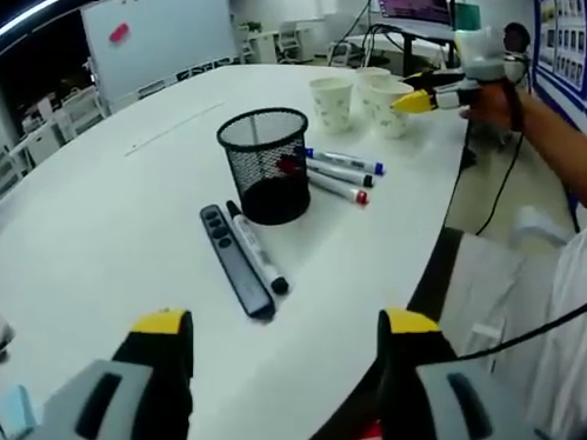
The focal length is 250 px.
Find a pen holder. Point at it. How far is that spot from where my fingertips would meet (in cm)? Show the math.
Where the fingertips would meet: pixel (279, 289), depth ≈ 12.4 cm
Pen holder: pixel (258, 137), depth ≈ 27.8 cm
Forward = object depth - fingertip depth = 27.8 - 12.4 = 15.4 cm
Right of the fingertips ≈ -2.8 cm
Down from the fingertips ≈ -11.6 cm
Total distance = √(forward² + right² + down²) = √(15.4² + (-2.8)² + (-11.6)²) = 19.5 cm
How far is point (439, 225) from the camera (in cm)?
22.8
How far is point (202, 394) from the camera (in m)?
0.134
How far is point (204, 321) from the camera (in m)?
0.186
